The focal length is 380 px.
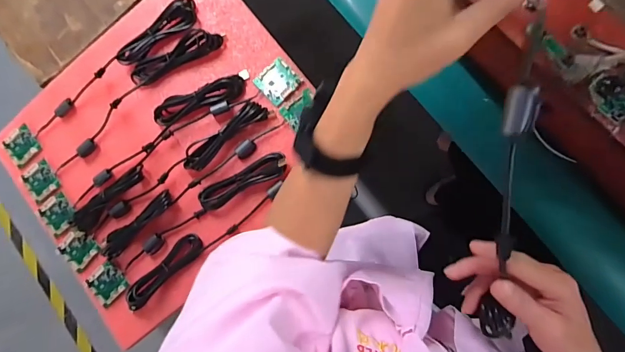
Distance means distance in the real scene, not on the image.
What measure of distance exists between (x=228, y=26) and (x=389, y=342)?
0.53m

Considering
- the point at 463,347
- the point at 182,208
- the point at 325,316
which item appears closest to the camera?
the point at 325,316

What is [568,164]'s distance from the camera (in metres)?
0.33

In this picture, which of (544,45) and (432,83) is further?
(432,83)

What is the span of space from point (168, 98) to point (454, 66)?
17.67 inches

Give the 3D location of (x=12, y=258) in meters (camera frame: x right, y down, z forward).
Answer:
(-1.040, 0.285, 1.302)

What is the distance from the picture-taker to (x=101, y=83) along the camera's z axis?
61.5 cm

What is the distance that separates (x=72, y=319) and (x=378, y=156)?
110.4 cm

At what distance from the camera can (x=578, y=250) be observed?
34.5 centimetres

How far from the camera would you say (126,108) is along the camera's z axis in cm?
61.4

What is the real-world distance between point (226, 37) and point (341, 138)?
1.378 ft

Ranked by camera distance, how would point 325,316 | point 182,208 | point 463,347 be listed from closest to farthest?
point 325,316, point 463,347, point 182,208

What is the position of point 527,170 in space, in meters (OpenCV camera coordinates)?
(0.202, -0.005, 0.354)

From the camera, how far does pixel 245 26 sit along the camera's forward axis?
0.61m

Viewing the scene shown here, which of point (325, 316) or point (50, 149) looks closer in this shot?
point (325, 316)

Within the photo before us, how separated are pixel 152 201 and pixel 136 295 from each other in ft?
0.48

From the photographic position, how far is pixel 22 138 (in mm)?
646

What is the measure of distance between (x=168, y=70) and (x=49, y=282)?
1012 millimetres

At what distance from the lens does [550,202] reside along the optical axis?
13.77 inches

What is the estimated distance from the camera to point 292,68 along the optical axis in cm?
59.4

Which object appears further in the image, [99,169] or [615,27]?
[99,169]

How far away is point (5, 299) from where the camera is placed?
125.9cm

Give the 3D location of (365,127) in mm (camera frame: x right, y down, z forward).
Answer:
(39, -36, 279)
